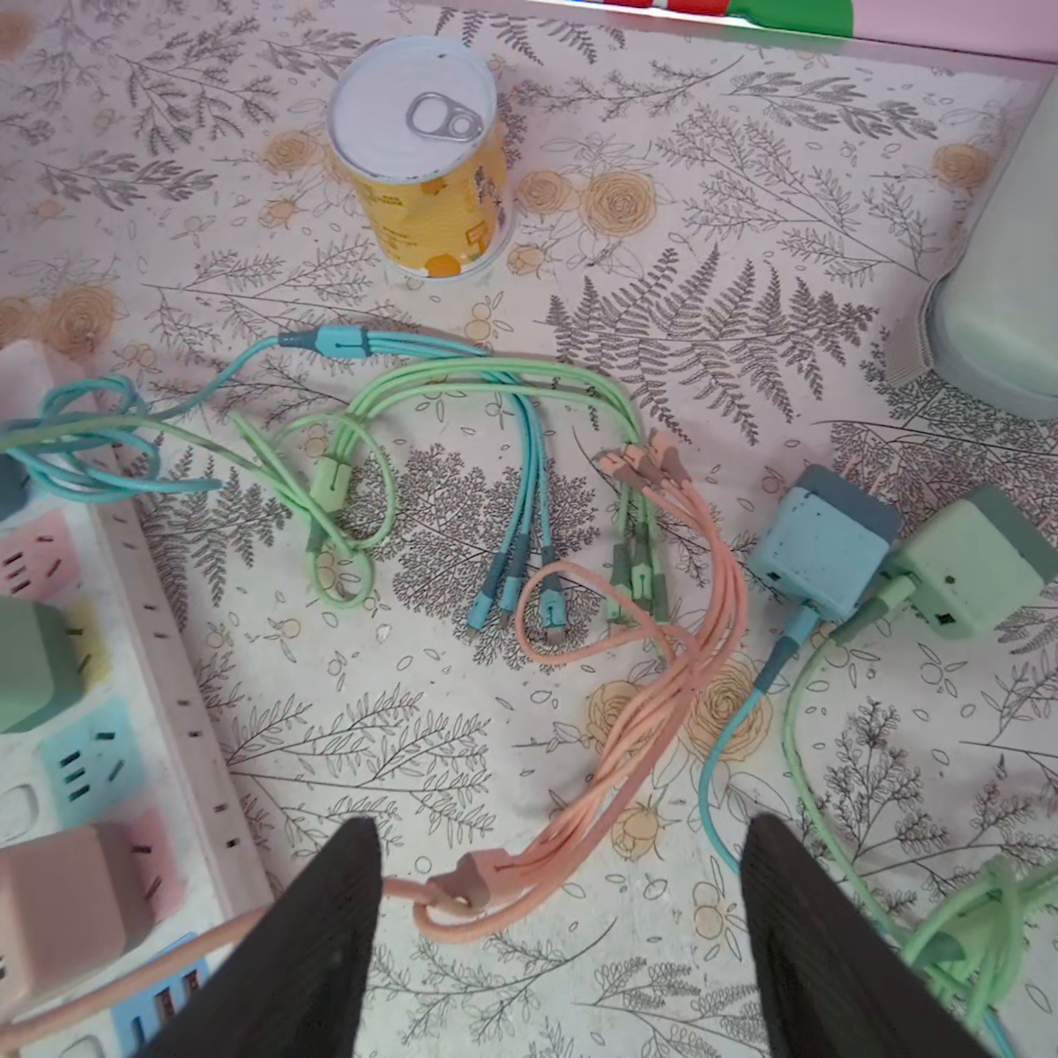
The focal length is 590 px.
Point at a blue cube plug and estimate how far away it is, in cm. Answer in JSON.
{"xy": [821, 553], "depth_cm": 22.8}
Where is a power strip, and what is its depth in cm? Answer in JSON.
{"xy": [127, 762], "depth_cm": 22.0}
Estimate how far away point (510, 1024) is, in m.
0.22
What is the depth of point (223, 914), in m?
0.20
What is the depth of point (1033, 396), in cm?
24.0
